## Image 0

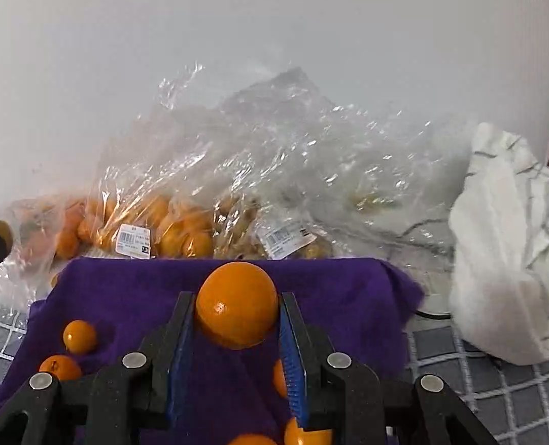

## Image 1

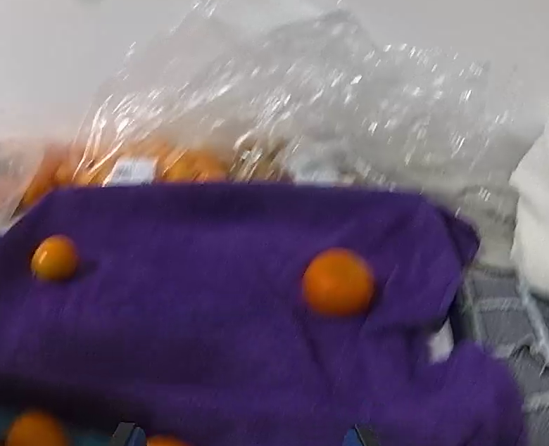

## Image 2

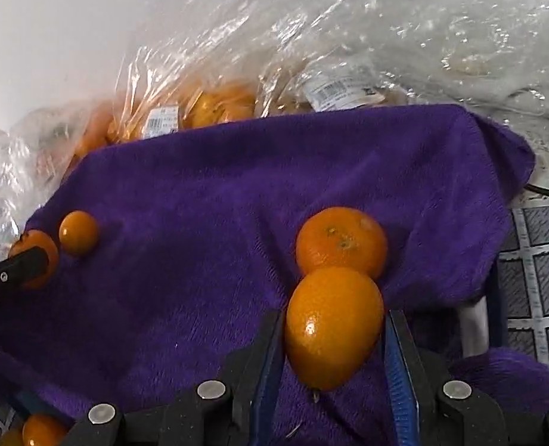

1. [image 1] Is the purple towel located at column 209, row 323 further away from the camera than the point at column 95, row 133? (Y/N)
N.
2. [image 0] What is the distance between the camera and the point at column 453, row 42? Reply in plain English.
It's 28.9 centimetres away.
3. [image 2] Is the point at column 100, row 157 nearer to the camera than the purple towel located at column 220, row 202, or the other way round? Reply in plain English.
The purple towel located at column 220, row 202 sits closer.
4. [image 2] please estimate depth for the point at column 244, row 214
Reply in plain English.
23.1 centimetres from the camera.
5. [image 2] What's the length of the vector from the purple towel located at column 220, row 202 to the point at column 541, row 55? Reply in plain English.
Straight line: 27.8 centimetres.
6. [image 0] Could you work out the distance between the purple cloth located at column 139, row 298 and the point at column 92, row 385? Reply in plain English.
Close to 24.3 centimetres.
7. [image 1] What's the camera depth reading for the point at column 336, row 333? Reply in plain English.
Around 24.2 centimetres.
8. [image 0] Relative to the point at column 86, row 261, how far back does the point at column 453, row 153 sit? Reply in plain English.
5.1 centimetres.
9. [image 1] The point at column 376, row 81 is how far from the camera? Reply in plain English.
Its depth is about 39.2 centimetres.
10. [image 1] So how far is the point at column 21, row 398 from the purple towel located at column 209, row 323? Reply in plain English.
My estimate is 11.9 centimetres.
